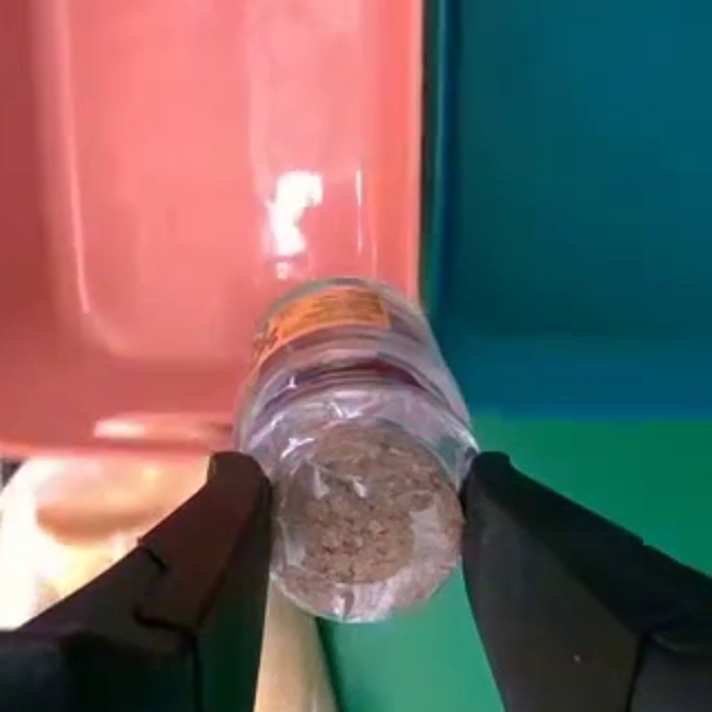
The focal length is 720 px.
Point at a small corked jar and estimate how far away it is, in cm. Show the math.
Position in the image: (348, 434)
Endpoints: (265, 474), (467, 419)
Apparent span = sqrt((467 - 265)**2 + (474 - 419)**2) = 209 px
Real span ~ 3.0 cm
Distance = focal length * real span / apparent span = 720 * 3.0 / 209 = 10.3 cm
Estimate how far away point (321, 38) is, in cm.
23.1
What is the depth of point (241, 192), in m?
0.244
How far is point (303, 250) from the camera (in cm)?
24.4
